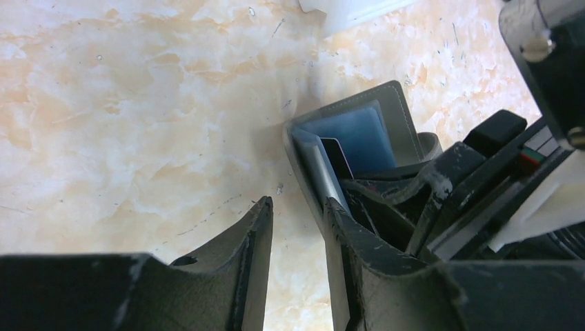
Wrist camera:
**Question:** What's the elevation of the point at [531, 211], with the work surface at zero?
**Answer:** Its height is 16.7 centimeters.

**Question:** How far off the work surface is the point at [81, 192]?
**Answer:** It's 0.0 centimeters up.

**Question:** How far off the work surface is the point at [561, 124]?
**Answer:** Its height is 17.6 centimeters.

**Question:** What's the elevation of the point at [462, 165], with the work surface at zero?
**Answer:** It's 14.6 centimeters up.

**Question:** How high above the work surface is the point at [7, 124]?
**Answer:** Its height is 0.0 centimeters.

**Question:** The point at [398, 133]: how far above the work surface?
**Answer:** It's 6.6 centimeters up.

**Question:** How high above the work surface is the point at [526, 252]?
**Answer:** It's 15.7 centimeters up.

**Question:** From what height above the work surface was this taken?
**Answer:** The camera is at 20.2 centimeters.

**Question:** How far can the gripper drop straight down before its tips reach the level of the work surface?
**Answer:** I'd estimate 7.5 centimeters.

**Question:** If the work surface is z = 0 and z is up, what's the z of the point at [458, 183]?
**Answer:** Its height is 14.8 centimeters.

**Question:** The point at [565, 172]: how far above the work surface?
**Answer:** Its height is 17.4 centimeters.

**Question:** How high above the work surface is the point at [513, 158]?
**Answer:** Its height is 15.5 centimeters.

